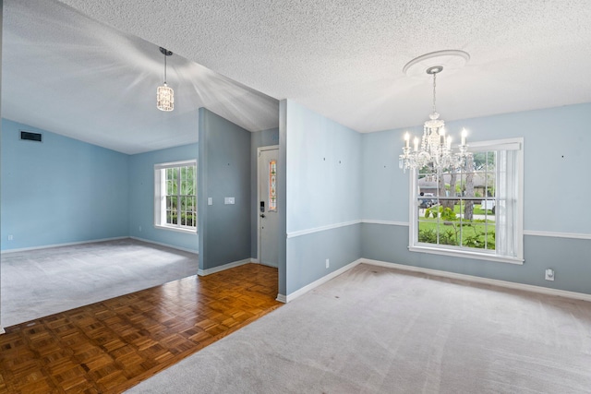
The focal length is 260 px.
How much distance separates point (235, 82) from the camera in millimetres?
3318

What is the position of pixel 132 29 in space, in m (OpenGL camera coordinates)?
(-1.14, 1.17, -1.82)

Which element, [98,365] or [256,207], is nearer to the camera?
[98,365]

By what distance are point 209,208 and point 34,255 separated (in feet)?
14.8

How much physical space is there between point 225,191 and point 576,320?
479 centimetres

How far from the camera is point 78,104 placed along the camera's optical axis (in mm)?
4703

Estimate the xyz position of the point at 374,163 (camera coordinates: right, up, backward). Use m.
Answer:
(1.43, 0.60, -4.70)

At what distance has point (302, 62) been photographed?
232 cm

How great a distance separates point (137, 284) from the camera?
12.6ft

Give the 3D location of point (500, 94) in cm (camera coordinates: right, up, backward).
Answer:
(236, 118, -300)

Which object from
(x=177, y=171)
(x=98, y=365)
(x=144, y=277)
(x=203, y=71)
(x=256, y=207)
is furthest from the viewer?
(x=177, y=171)

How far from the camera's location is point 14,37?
2.84 meters

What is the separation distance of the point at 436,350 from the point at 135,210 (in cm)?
803

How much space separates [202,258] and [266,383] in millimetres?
2797

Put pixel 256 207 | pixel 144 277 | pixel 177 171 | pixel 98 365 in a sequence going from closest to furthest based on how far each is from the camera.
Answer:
pixel 98 365 → pixel 144 277 → pixel 256 207 → pixel 177 171

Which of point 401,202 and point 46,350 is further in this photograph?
point 401,202

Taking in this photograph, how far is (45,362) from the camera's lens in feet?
6.77

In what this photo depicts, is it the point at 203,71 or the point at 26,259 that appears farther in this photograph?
the point at 26,259

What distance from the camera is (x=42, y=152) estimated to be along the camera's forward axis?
6.27m

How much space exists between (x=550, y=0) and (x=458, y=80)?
3.77ft

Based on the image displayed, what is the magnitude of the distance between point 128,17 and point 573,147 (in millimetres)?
4870

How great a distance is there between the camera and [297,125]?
11.0ft

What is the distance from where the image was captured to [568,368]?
195cm
